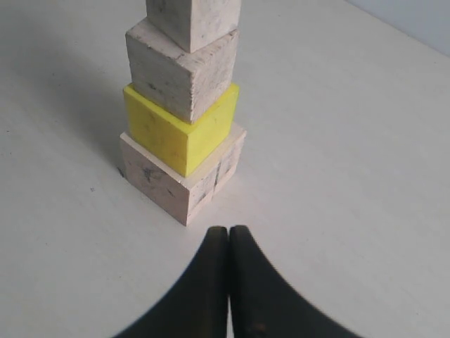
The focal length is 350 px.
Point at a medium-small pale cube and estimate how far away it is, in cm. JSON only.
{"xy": [180, 195], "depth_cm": 29.2}
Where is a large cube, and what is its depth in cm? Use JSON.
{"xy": [183, 82], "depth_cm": 20.3}
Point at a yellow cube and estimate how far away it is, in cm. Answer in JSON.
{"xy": [181, 144], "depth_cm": 24.3}
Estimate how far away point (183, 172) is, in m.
0.27
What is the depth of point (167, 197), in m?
0.31
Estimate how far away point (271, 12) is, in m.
0.56
